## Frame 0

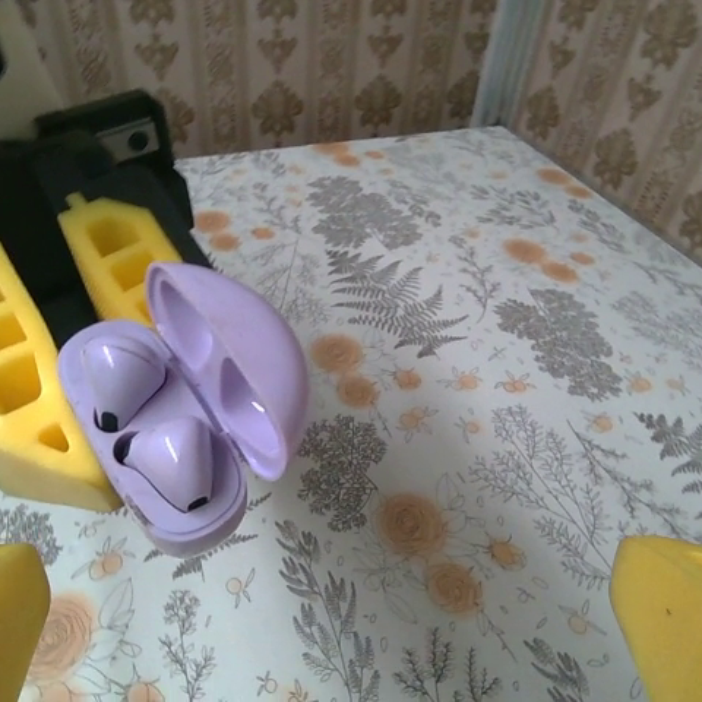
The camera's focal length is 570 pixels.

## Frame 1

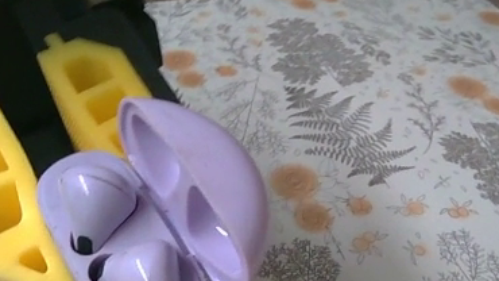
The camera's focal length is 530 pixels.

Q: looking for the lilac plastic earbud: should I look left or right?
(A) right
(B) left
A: B
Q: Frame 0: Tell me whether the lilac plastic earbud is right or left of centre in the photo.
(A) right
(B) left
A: B
